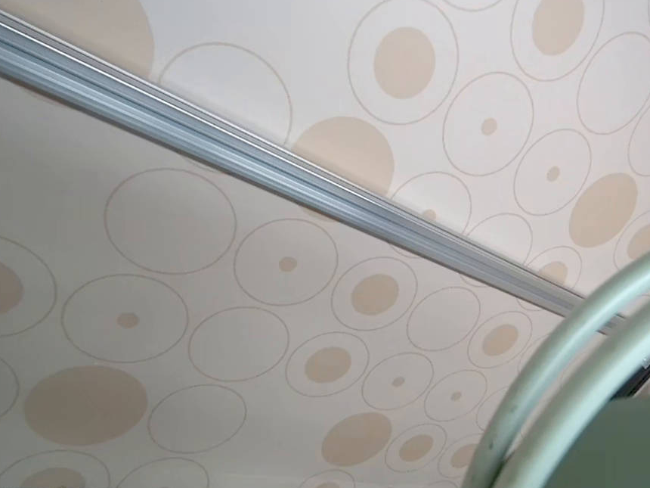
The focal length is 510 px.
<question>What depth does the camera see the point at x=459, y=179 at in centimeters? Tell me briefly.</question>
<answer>Around 54.0cm.</answer>
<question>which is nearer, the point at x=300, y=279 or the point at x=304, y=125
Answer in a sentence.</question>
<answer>The closer one is the point at x=304, y=125.</answer>
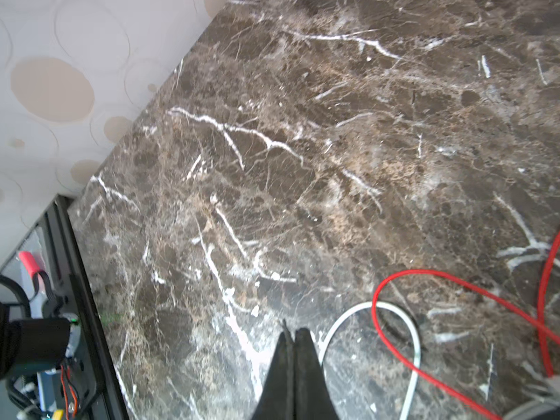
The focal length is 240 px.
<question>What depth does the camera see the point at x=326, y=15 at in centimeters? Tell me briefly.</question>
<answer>Around 33.3cm.</answer>
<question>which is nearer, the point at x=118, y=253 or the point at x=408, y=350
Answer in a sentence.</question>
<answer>The closer one is the point at x=408, y=350.</answer>
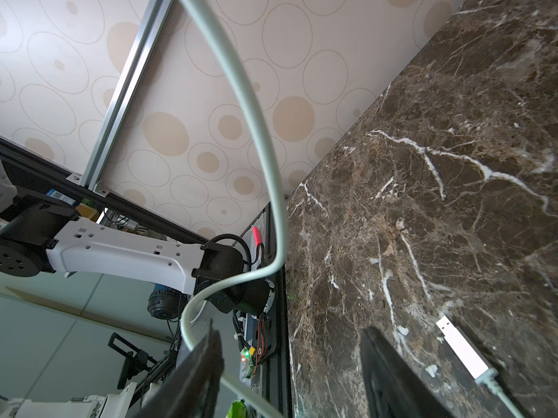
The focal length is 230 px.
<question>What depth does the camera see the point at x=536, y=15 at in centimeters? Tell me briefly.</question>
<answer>Around 26.8cm.</answer>
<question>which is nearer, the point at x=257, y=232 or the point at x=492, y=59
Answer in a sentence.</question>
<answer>The closer one is the point at x=492, y=59.</answer>
